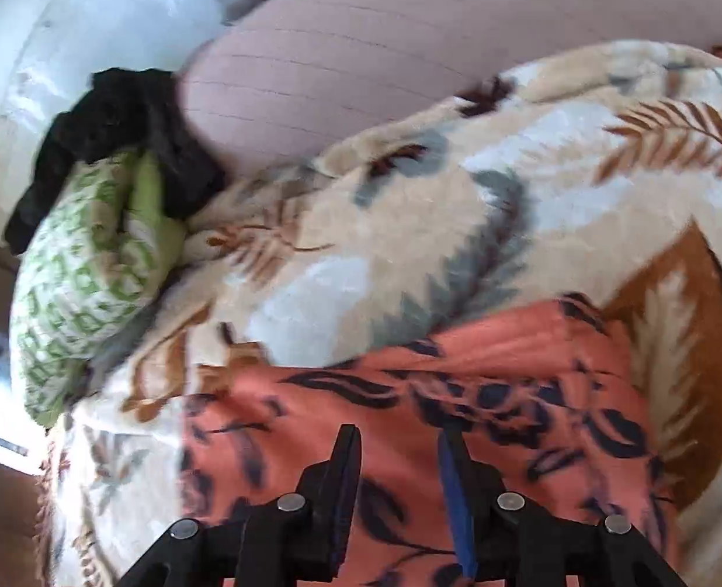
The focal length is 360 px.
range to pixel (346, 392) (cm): 15.4
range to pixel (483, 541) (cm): 6.0
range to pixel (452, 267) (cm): 20.7
